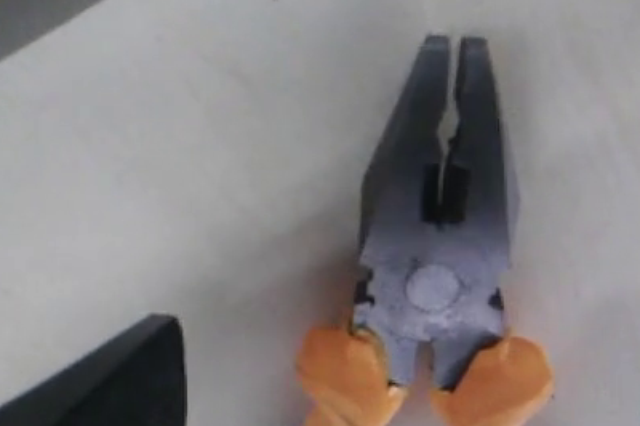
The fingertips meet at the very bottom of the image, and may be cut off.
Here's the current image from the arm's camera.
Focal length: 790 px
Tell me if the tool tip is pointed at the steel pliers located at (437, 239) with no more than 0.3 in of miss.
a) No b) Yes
a) No
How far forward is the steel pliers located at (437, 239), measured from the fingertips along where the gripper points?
17 mm
